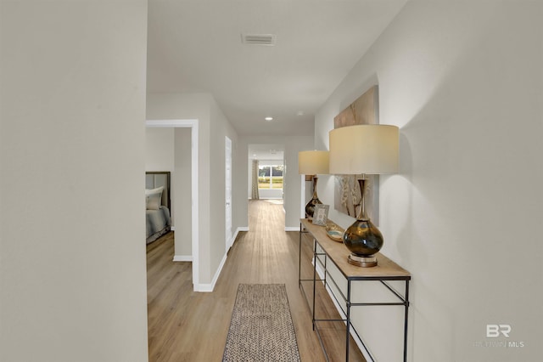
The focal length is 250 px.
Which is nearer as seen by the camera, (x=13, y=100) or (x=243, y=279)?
(x=13, y=100)

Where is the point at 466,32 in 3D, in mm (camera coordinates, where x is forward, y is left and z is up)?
(1051, -825, 627)

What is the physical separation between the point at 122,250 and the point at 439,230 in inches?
59.4

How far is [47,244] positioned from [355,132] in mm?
1419

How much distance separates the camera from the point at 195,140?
303 cm

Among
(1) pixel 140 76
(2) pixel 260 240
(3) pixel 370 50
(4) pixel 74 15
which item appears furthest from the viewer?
(2) pixel 260 240

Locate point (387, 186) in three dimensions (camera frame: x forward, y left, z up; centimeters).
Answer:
(173, -81, -4)

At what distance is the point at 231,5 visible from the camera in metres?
1.49

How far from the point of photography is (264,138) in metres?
6.41

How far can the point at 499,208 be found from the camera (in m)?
0.90

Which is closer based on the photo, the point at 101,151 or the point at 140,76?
the point at 101,151

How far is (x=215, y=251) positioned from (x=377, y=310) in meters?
2.23

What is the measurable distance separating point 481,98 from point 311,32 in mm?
1208

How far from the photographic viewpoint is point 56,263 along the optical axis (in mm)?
780

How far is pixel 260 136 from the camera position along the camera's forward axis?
6418 mm

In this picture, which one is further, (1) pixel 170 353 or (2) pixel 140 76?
(1) pixel 170 353

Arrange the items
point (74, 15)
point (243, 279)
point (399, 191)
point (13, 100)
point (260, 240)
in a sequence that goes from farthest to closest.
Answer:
point (260, 240)
point (243, 279)
point (399, 191)
point (74, 15)
point (13, 100)

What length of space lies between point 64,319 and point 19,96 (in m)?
0.69

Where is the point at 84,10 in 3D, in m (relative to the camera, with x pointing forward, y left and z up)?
(0.89, 0.67, 0.61)

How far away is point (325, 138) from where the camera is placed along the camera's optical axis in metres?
3.39

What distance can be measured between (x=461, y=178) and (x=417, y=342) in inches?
36.7

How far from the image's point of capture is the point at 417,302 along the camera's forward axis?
1.37m

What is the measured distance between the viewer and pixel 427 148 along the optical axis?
130 centimetres
